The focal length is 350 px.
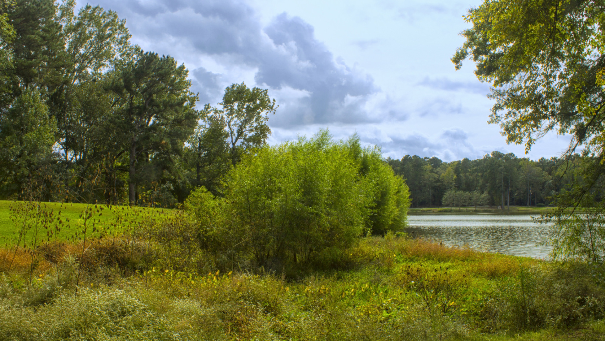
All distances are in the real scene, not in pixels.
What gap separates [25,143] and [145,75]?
34.6 ft

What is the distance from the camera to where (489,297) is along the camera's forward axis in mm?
7838

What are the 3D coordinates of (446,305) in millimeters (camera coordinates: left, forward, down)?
(-2862, 7123, 2681)

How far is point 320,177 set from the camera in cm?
1363

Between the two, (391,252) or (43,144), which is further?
(43,144)

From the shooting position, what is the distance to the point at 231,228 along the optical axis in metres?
12.8

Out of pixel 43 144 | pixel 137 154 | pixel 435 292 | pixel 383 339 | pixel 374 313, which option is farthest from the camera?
pixel 137 154

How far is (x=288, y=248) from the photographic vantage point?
45.3 feet

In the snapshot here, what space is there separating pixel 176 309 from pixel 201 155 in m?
35.4

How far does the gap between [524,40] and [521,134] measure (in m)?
2.66

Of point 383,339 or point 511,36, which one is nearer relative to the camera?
point 383,339

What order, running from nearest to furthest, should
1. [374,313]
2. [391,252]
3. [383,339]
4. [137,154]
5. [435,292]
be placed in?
[383,339] → [374,313] → [435,292] → [391,252] → [137,154]

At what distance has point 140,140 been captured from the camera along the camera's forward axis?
30739mm

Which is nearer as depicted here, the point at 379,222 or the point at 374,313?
the point at 374,313

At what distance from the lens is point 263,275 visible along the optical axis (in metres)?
10.7

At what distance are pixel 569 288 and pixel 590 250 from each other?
5.21ft

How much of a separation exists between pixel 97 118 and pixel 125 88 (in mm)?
5503

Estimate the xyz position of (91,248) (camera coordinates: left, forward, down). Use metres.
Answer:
(5.75, 9.48, 2.12)

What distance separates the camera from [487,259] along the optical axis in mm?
14523

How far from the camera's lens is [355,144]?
1214 inches

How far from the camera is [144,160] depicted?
1322 inches

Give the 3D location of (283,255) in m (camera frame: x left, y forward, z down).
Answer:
(0.77, 13.66, 3.27)

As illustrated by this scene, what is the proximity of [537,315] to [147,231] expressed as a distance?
33.5 ft
